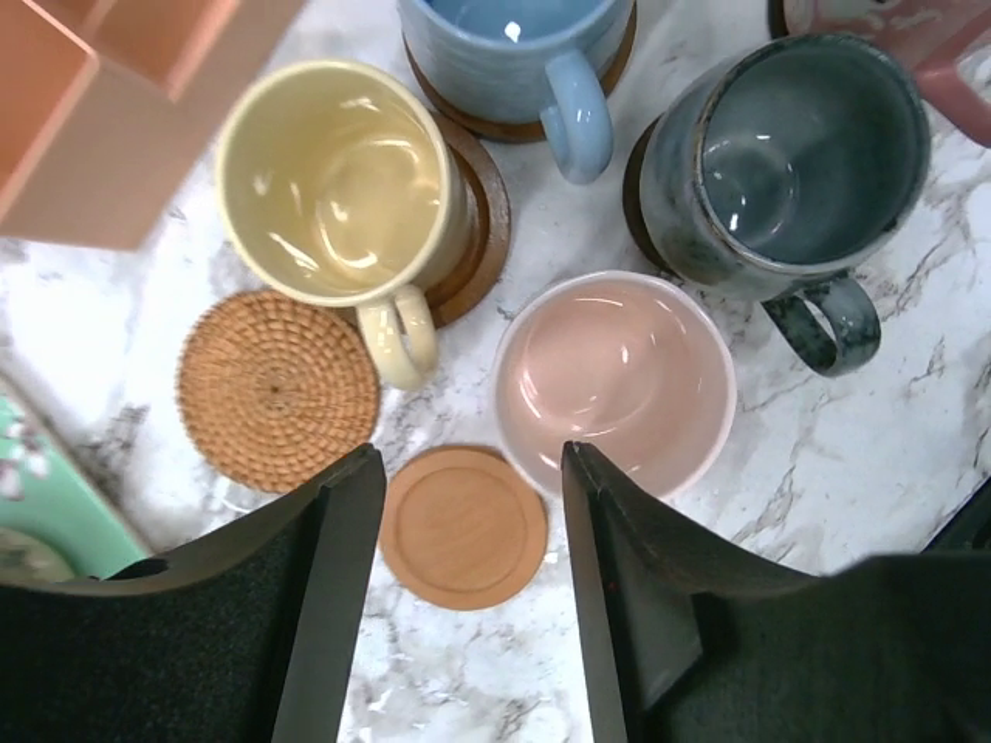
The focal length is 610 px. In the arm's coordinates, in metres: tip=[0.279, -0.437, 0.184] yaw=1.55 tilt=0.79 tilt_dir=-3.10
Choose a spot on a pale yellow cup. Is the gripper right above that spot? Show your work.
Pale yellow cup: pixel (342, 186)
Where the gripper would land: (502, 386)
Error right in the image ~ -0.075 m
Error up in the image ~ 0.098 m
Image right, in the arm's axes = (cos(yaw), sin(yaw)) = (cos(1.55), sin(1.55)) = (0.021, 1.000)
Image up, in the arm's axes = (-sin(yaw), cos(yaw)) = (-1.000, 0.021)
Move = error right * image right + error up * image up = -0.075 * (0.021, 1.000) + 0.098 * (-1.000, 0.021) = (-0.100, -0.073) m
Goal = tip + move = (0.279, -0.437) + (-0.100, -0.073) = (0.179, -0.510) m
Length of the move = sqrt((-0.100)**2 + (-0.073)**2) = 0.124 m
Lined up (within 0.02 m)? 0.124 >= 0.02, so no
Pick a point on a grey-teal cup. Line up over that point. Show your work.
Grey-teal cup: pixel (785, 166)
Where the gripper would land: (502, 386)
Error right in the image ~ 0.133 m
Error up in the image ~ 0.105 m
Image right, in the arm's axes = (cos(yaw), sin(yaw)) = (cos(1.55), sin(1.55)) = (0.021, 1.000)
Image up, in the arm's axes = (-sin(yaw), cos(yaw)) = (-1.000, 0.021)
Move = error right * image right + error up * image up = 0.133 * (0.021, 1.000) + 0.105 * (-1.000, 0.021) = (-0.102, 0.135) m
Goal = tip + move = (0.279, -0.437) + (-0.102, 0.135) = (0.177, -0.302) m
Length of the move = sqrt((-0.102)**2 + 0.135**2) = 0.169 m
Lined up to begin with (within 0.02 m)? 0.169 >= 0.02, so no
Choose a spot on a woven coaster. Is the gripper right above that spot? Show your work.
Woven coaster: pixel (276, 375)
Where the gripper would land: (502, 386)
Error right in the image ~ -0.117 m
Error up in the image ~ 0.007 m
Image right, in the arm's axes = (cos(yaw), sin(yaw)) = (cos(1.55), sin(1.55)) = (0.021, 1.000)
Image up, in the arm's axes = (-sin(yaw), cos(yaw)) = (-1.000, 0.021)
Move = error right * image right + error up * image up = -0.117 * (0.021, 1.000) + 0.007 * (-1.000, 0.021) = (-0.009, -0.117) m
Goal = tip + move = (0.279, -0.437) + (-0.009, -0.117) = (0.270, -0.554) m
Length of the move = sqrt((-0.009)**2 + (-0.117)**2) = 0.117 m
Lined up (within 0.02 m)? 0.117 >= 0.02, so no
